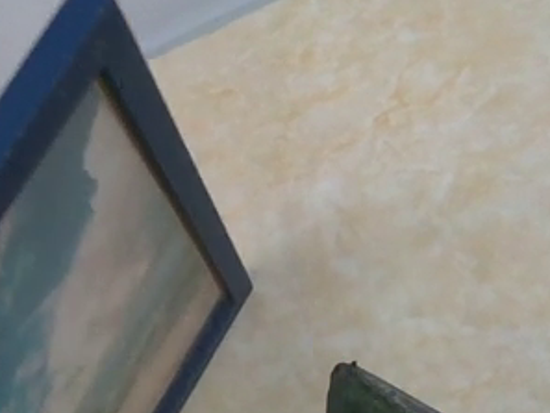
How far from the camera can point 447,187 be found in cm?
60.1

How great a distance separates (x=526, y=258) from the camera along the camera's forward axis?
1.815ft

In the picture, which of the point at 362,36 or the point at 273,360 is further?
the point at 362,36

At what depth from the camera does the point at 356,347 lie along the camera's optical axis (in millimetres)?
559

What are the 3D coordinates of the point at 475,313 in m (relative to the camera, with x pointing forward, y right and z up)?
(0.546, 0.124, -0.070)

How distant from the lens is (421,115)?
641 millimetres

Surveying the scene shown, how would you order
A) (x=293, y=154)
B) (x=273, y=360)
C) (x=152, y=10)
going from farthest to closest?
(x=152, y=10) → (x=293, y=154) → (x=273, y=360)

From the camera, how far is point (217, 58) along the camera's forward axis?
753 millimetres

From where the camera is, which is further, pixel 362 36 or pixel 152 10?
pixel 152 10

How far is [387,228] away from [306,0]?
254mm

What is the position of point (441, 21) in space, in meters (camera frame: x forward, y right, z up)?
(0.682, 0.125, 0.144)

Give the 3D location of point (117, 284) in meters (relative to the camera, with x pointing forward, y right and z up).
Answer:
(0.417, -0.083, -0.041)

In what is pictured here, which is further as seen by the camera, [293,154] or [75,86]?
[293,154]

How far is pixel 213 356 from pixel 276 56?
280 millimetres

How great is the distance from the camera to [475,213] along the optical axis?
22.95 inches

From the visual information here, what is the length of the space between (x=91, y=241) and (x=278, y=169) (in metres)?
0.302

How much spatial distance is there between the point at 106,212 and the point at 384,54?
0.365 metres

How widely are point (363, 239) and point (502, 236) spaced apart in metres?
0.092

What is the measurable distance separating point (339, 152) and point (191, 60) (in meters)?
0.196

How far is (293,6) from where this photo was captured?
751mm

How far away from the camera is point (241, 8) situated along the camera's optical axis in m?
0.778

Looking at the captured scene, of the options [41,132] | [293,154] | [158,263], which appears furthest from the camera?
[293,154]

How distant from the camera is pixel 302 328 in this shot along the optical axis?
58.0 cm
